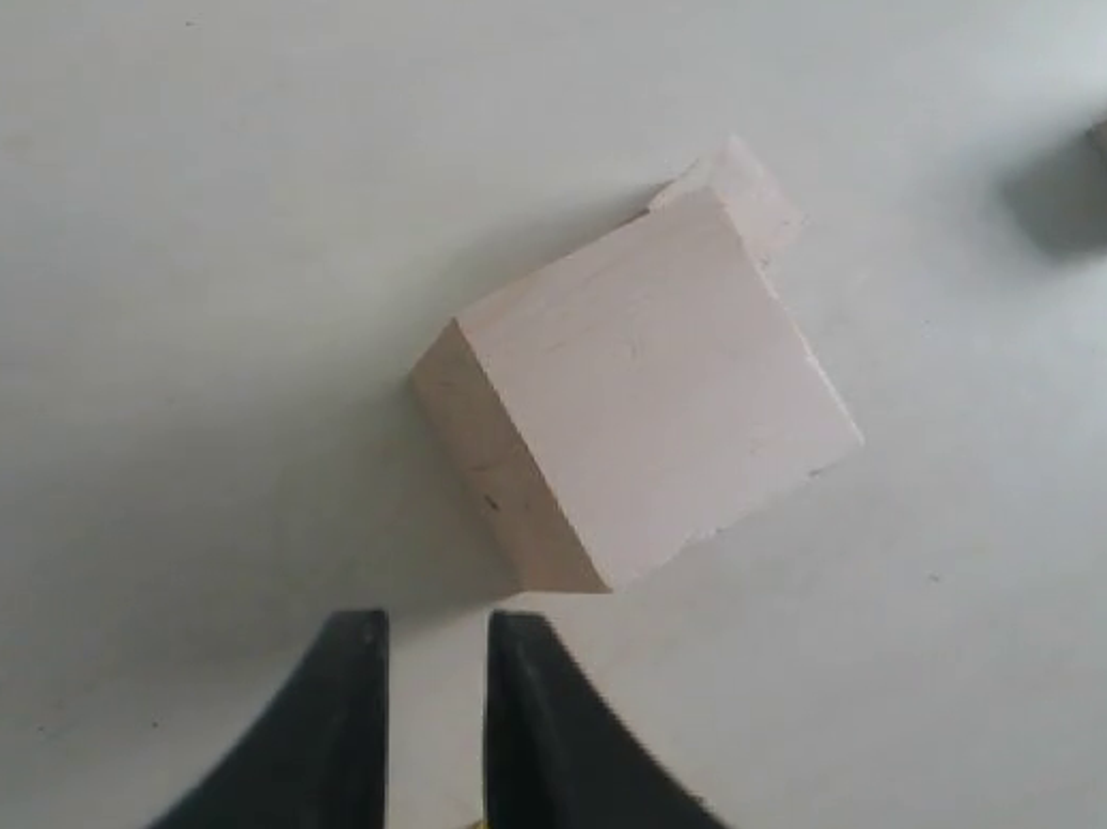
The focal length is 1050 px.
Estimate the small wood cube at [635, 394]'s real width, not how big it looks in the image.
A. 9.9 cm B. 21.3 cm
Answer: A
